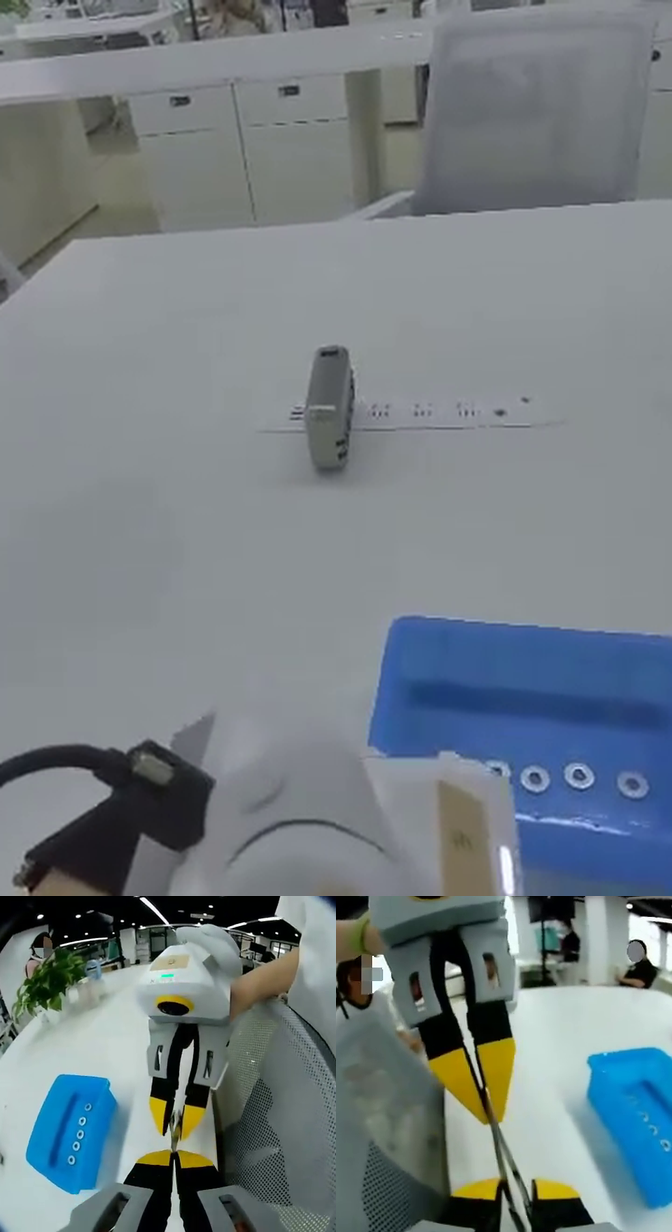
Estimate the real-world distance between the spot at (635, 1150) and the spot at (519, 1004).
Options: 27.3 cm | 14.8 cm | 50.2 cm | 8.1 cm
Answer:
50.2 cm
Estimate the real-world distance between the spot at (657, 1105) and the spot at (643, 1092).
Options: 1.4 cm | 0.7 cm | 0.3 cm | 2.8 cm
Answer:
2.8 cm
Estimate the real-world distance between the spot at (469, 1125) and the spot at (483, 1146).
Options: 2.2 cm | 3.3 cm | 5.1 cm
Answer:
3.3 cm
